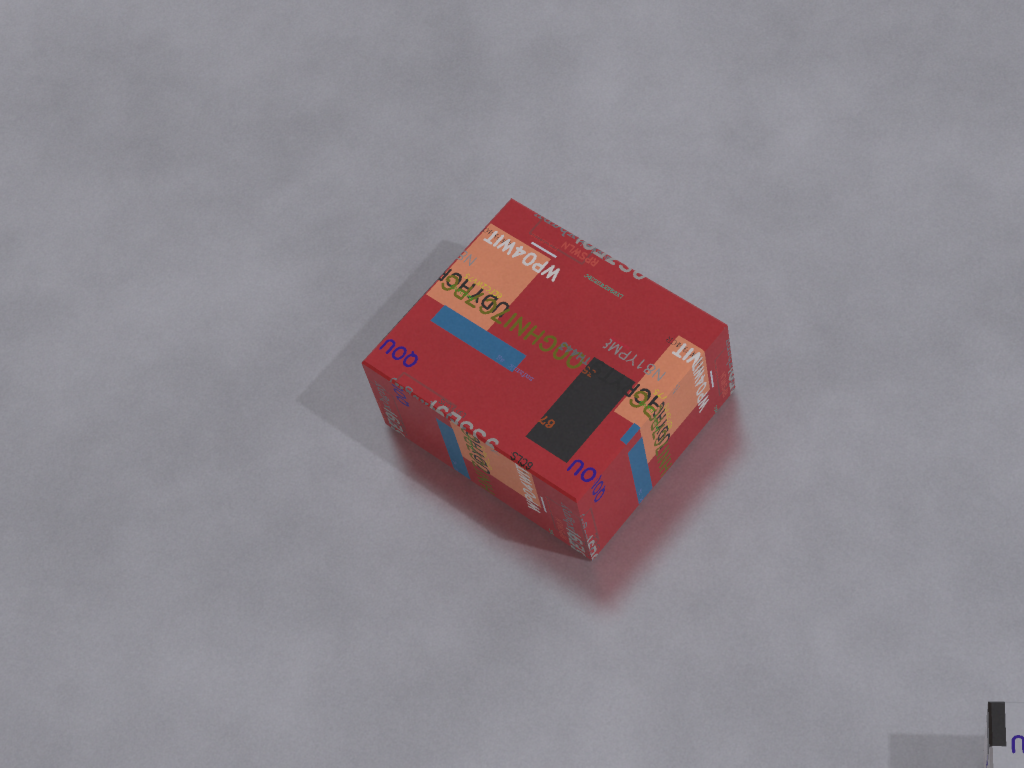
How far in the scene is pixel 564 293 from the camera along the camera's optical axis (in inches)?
25.74

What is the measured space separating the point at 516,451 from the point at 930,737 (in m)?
0.138

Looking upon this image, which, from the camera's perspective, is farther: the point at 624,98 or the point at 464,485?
the point at 624,98

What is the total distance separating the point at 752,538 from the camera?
0.647 meters

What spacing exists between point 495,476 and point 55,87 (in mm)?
236

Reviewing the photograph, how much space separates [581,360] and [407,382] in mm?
51

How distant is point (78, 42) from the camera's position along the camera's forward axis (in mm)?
783

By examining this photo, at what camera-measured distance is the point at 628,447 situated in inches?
24.73

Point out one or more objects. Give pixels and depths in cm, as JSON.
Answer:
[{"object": "box", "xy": [552, 376], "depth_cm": 64.0}]

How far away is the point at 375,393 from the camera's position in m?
0.667

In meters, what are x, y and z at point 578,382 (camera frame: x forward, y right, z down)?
(0.638, 0.019, 0.000)

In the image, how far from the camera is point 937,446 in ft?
2.142

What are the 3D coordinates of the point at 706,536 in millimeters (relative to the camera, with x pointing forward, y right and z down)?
(649, 57, 44)

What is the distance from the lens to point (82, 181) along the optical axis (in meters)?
0.751

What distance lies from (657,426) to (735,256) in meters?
0.084

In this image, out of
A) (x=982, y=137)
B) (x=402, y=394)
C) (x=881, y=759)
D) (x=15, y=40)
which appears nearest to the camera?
(x=881, y=759)

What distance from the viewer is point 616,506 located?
0.643m

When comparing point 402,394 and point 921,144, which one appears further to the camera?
point 921,144
